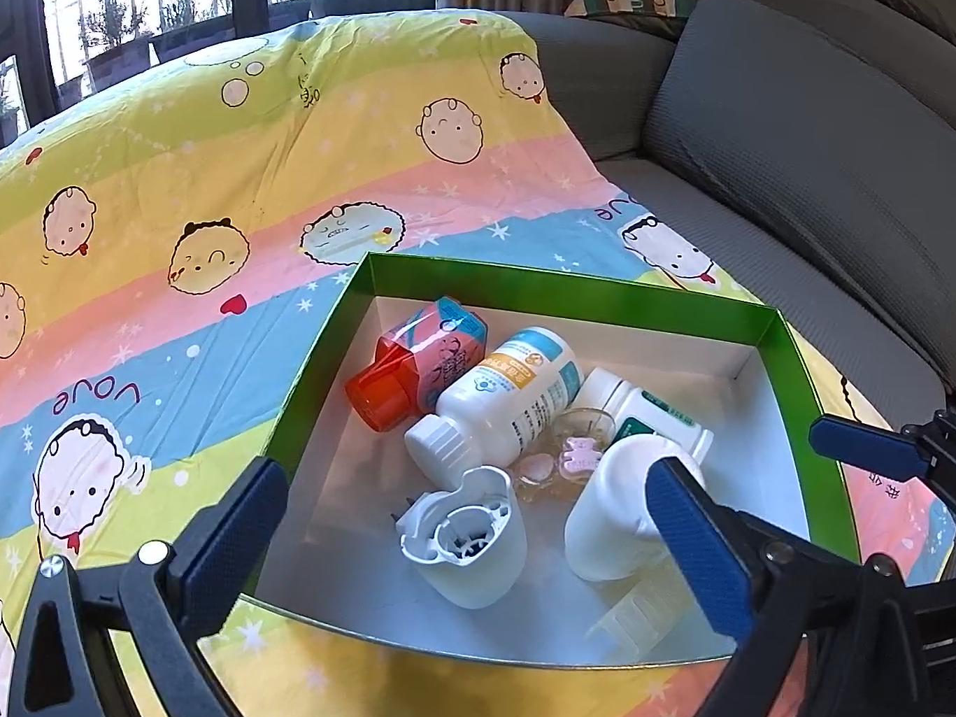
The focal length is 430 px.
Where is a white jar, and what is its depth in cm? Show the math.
Location: (503, 403)
Endpoints: (466, 373), (527, 447)
Span in pixels = sqrt((527 - 466)**2 + (447 - 373)**2) = 96 px
Physical span ~ 4.8 cm
Distance = focal length * physical span / span in pixels = 430 * 4.8 / 96 = 21.5 cm
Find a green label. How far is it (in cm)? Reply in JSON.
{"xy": [650, 397], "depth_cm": 22.1}
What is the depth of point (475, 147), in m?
0.462
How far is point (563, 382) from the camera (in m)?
0.223
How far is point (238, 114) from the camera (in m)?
0.360
